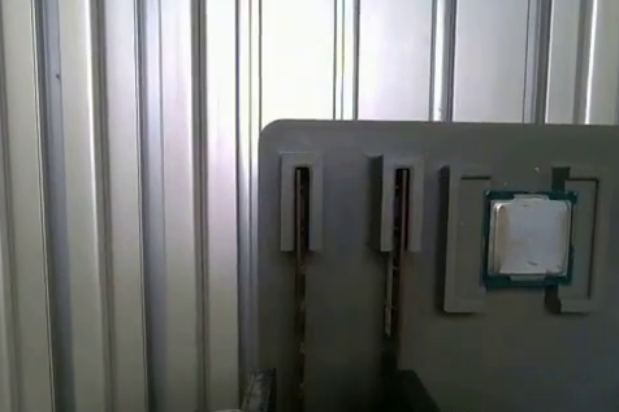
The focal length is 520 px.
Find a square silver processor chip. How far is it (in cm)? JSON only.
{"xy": [531, 224], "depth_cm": 19.5}
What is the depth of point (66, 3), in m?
0.20
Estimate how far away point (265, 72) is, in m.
0.20
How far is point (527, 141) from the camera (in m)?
0.20
